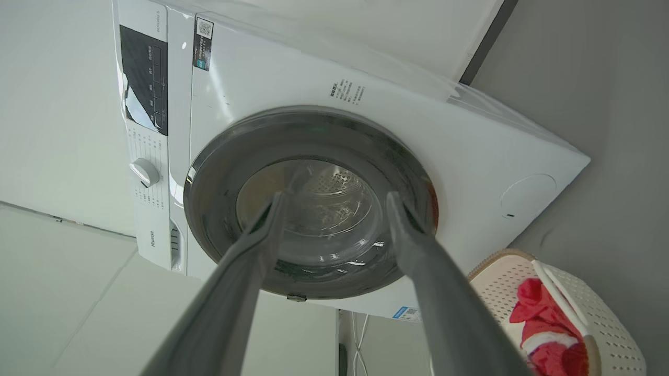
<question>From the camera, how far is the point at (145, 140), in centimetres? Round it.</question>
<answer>46 cm, roughly.</answer>
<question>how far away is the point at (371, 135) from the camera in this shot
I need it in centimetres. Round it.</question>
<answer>The depth is 39 cm.</answer>
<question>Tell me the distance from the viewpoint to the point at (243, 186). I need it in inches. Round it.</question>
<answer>I'd estimate 19 in.</answer>
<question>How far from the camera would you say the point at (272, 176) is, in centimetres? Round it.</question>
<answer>The depth is 50 cm.</answer>
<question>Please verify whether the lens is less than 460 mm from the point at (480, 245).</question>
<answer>no</answer>
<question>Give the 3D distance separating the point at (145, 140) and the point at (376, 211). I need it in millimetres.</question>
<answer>It comes to 463 mm.</answer>
